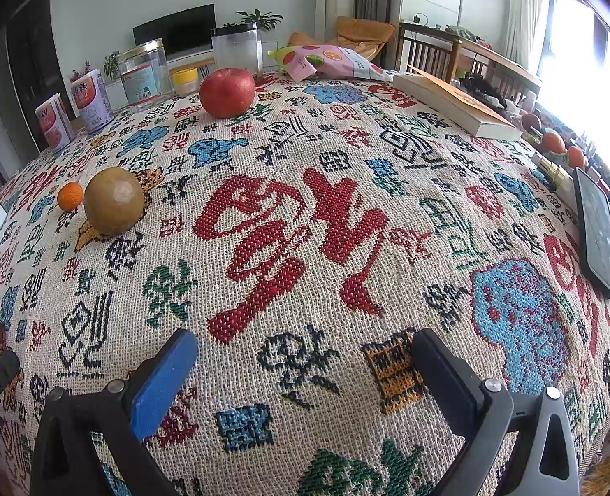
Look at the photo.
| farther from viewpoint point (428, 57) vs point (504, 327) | Point (428, 57). |
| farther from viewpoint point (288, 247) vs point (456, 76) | Point (456, 76). |
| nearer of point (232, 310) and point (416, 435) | Point (416, 435). |
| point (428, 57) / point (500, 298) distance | 213.2 cm. |
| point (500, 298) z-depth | 11.9 cm. |
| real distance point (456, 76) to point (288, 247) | 196.8 cm. |
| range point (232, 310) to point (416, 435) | 10.5 cm. |
